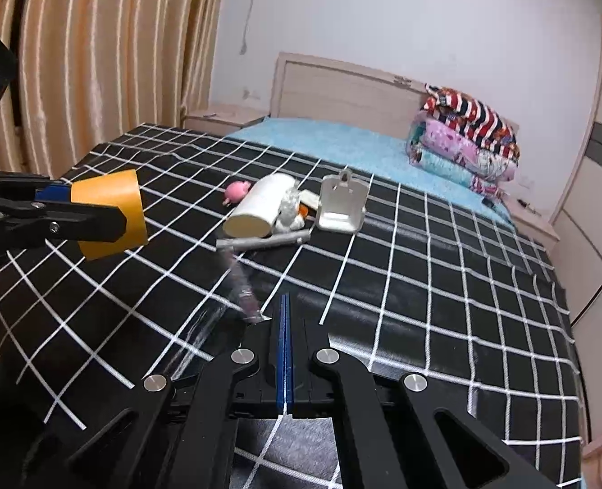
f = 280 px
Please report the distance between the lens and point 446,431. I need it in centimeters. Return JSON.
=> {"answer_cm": 5.4}
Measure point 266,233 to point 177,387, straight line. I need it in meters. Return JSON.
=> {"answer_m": 0.211}
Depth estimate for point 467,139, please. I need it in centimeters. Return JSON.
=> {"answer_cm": 121.7}
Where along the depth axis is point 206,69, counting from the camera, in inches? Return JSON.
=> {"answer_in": 67.1}
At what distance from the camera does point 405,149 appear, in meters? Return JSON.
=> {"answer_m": 1.601}
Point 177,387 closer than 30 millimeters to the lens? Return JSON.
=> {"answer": false}
